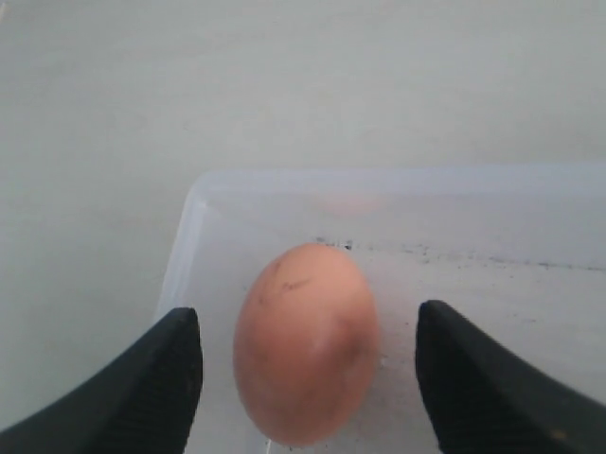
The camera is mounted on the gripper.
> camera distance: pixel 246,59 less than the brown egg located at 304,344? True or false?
False.
